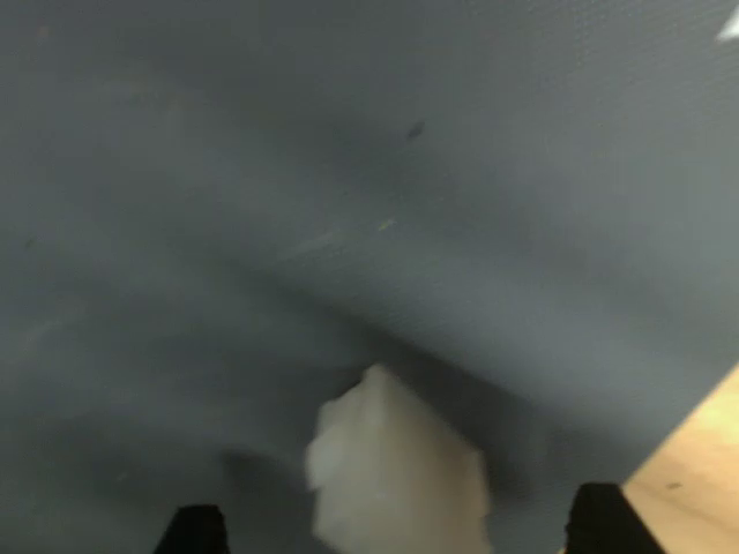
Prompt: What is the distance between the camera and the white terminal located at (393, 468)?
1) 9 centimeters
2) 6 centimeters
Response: 1

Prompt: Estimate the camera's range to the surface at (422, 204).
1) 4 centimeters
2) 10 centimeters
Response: 2

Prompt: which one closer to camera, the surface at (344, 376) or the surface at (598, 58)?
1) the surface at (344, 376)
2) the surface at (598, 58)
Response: 2

